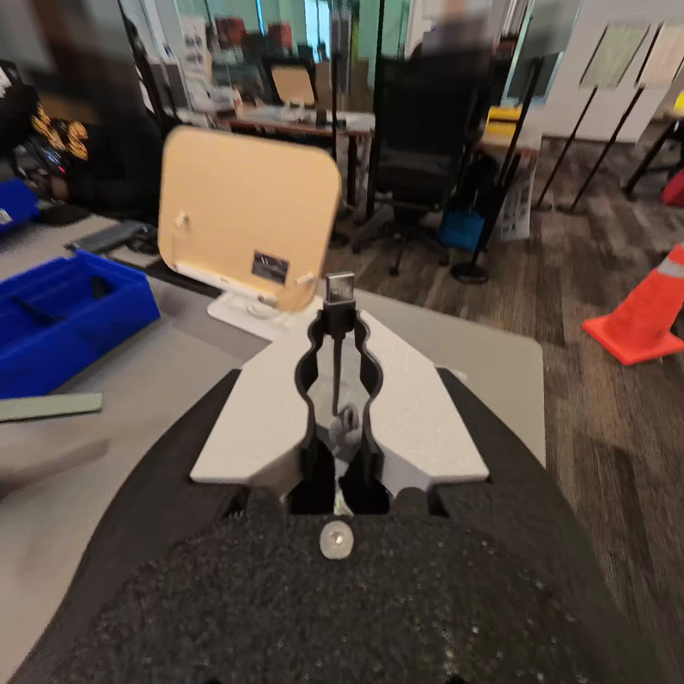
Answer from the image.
(1) Check which of the orange cone at x=644, y=311 and pixel x=208, y=45 is farther from the camera.
1) the orange cone at x=644, y=311
2) pixel x=208, y=45
Solution: 2
(2) Depth ordering question: pixel x=81, y=510 in front of pixel x=577, y=206 relative to the camera?
1) Yes
2) No
Solution: 1
(3) What's the depth to pixel x=346, y=236?
1) 4.92 m
2) 2.33 m
3) 1.10 m
4) 10.38 m
Solution: 2
(4) Check whether pixel x=325, y=65 lies at a greater depth than pixel x=291, y=404.
1) Yes
2) No
Solution: 1
(5) the camera and pixel x=29, y=142 more than 2.3 m apart?
1) No
2) Yes
Solution: 1
(6) Distance of the orange cone at x=644, y=311 relative to pixel x=577, y=206?
1) 1.30 m
2) 3.60 m
3) 6.00 m
4) 2.16 m
Solution: 4
